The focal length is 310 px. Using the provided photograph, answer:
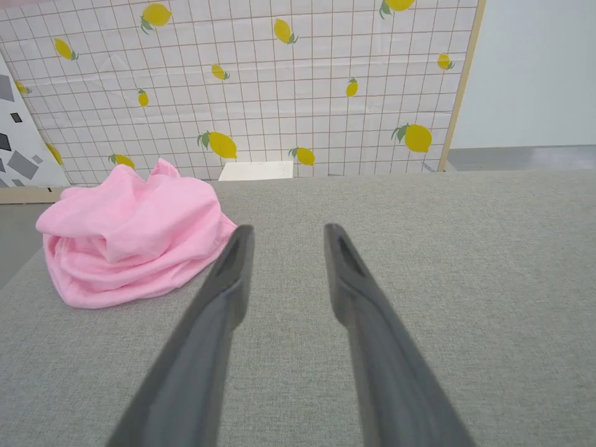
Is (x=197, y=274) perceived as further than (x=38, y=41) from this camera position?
No

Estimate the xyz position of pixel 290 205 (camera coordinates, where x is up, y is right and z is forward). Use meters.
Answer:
(0.023, -0.010, 0.393)

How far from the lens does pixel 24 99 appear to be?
0.82 meters

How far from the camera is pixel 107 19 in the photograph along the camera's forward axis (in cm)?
70.2

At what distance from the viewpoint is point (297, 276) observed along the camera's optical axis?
0.29 meters

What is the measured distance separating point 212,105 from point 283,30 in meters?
0.28

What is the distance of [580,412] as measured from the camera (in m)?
0.20

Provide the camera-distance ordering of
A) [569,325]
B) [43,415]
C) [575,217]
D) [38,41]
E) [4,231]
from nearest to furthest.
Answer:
[43,415] → [569,325] → [575,217] → [38,41] → [4,231]

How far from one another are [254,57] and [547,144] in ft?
3.46

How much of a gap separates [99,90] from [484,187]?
97.1 centimetres

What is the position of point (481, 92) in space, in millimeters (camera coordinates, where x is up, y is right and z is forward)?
(418, 584, 985)

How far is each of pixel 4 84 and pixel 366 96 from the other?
3.434ft

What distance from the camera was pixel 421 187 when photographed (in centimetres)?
42.0

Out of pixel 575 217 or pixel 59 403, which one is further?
pixel 575 217

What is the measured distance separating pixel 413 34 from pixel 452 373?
800 mm

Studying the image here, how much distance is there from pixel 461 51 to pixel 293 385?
0.89m

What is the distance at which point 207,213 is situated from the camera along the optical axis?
29.2cm

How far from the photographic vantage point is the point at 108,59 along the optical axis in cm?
76.3

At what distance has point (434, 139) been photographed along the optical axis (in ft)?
3.01

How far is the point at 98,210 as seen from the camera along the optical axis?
0.26m

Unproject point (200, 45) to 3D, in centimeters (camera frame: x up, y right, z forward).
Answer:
(46.4, -25.4, 75.0)

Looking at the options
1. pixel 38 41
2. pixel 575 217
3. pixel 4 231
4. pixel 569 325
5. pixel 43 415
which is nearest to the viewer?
pixel 43 415
